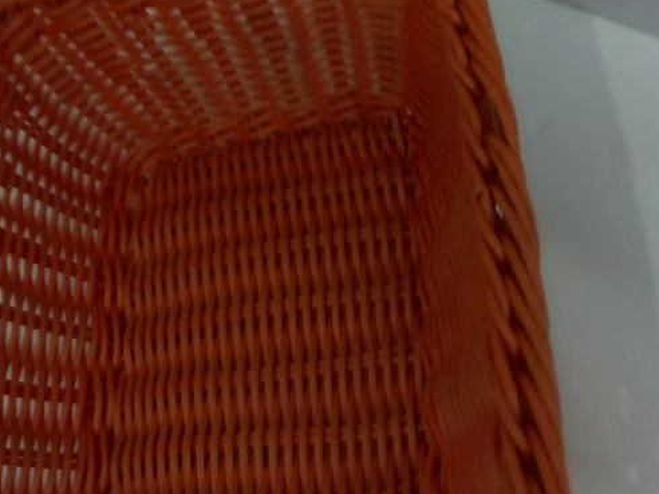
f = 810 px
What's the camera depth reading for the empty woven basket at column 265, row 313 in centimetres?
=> 32.7
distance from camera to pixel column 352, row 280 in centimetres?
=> 32.3
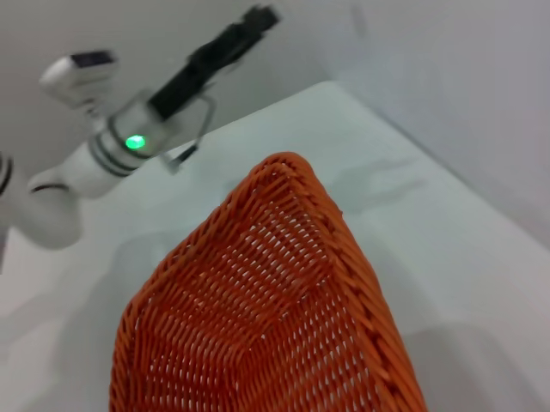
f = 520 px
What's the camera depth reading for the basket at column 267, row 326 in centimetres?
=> 50.1
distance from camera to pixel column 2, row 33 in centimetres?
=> 77.4
